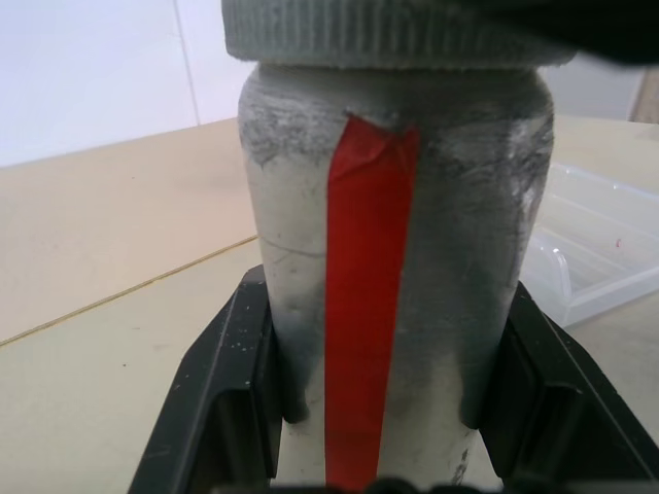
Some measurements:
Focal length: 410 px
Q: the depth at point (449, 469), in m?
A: 0.078 m
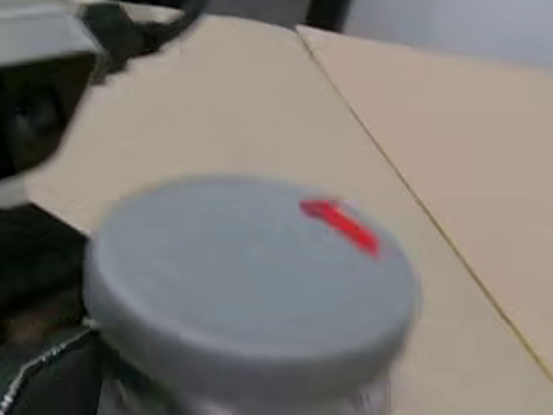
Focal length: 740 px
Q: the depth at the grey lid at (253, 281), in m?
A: 0.100 m
